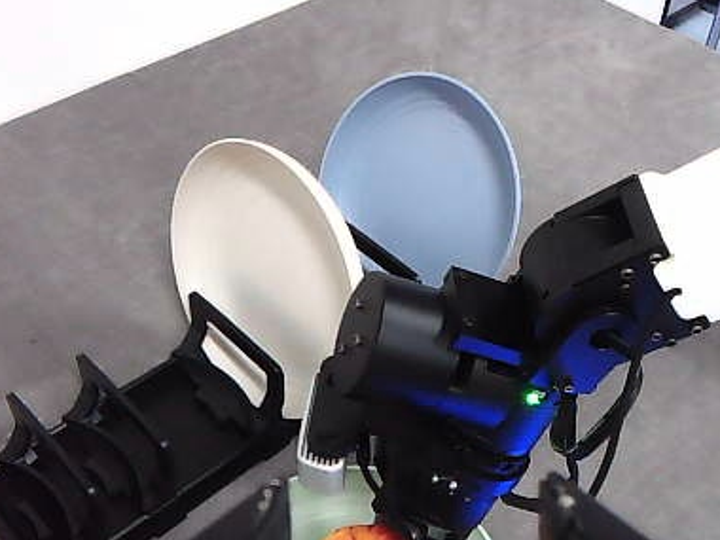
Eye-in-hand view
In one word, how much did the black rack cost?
Unknown
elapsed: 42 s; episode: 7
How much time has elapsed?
42 seconds
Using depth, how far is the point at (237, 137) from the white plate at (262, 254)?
29.5 cm
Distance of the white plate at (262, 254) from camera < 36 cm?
no
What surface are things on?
A grey tabletop
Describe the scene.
A black robot arm with a green indicator light and blue-lit parts reaches over a grey surface. A cream plate and a blue plate stand tilted near a black rack. Below the arm, something orange-red is partly visible on a pale green item.
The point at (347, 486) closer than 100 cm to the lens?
yes
